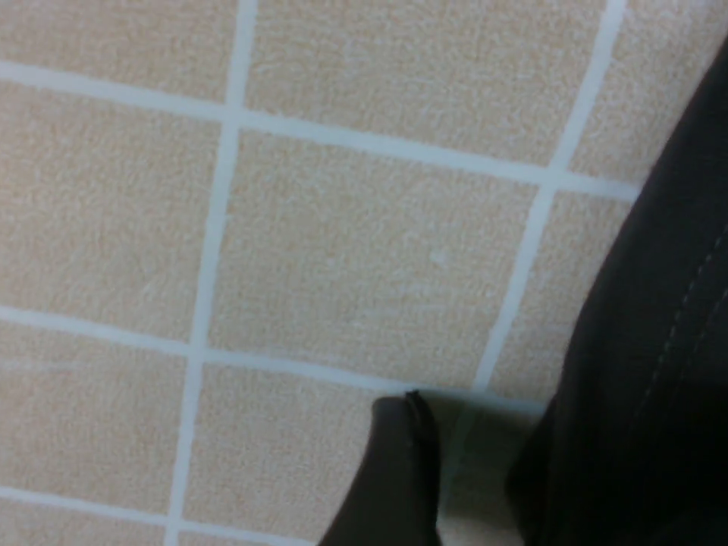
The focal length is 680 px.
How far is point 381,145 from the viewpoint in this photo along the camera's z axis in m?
0.099

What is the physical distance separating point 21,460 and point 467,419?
0.080 meters

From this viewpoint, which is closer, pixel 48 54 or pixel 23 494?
pixel 48 54

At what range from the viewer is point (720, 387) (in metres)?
0.106

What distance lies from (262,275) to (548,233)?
0.044 m

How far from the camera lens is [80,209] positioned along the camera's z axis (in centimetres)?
10.2

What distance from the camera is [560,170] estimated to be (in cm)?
10.0

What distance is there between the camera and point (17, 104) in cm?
9.6

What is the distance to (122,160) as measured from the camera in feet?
0.325

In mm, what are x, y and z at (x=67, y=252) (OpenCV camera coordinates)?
(-46, -3, 105)

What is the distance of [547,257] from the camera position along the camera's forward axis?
106 mm

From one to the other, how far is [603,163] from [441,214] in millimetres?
24

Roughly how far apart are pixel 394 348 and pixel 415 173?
30 millimetres

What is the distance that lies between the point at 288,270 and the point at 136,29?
0.040 meters

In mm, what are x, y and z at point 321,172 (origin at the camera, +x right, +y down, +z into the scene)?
(-6, -15, 100)

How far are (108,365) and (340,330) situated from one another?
4.0cm

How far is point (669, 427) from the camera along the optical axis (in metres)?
0.109

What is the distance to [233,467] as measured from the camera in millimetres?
123

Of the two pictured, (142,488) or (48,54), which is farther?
(142,488)

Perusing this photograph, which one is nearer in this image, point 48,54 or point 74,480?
point 48,54

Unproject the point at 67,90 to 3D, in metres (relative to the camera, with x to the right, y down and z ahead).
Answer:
(-0.042, -0.026, 0.095)
